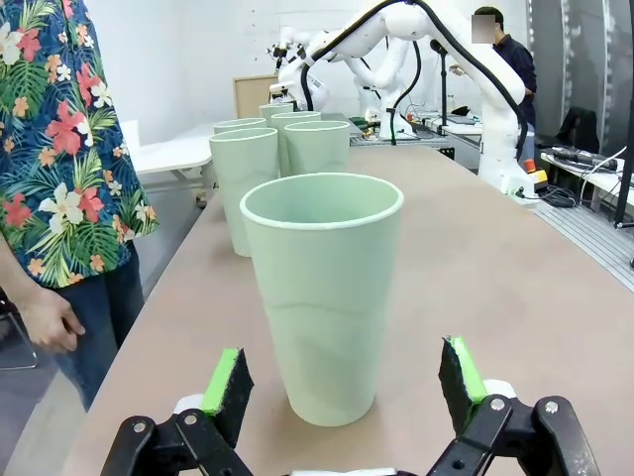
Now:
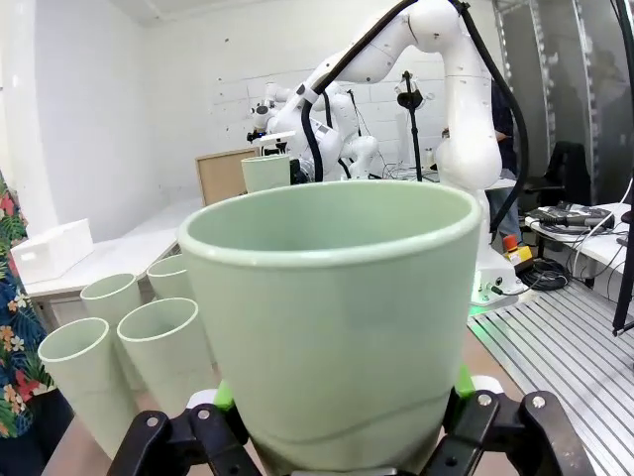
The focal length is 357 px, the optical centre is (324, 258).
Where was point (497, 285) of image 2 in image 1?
[520, 192]
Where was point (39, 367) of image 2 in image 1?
[131, 212]
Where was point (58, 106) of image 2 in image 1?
[104, 22]
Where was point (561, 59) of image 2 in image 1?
[583, 33]
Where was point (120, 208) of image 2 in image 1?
[151, 124]
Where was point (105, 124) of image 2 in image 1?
[142, 44]
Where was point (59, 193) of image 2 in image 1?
hidden
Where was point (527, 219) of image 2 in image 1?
[542, 154]
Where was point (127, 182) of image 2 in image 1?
[158, 101]
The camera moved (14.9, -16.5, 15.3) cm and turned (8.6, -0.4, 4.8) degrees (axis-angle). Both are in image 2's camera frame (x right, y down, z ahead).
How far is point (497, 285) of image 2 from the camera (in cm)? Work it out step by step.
In image 1: (520, 192)
Lens distortion: too large to triangulate
Depth ≈ 82.5 cm
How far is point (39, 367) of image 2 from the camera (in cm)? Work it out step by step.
In image 1: (131, 212)
Lens distortion: too large to triangulate
Depth ≈ 49.2 cm
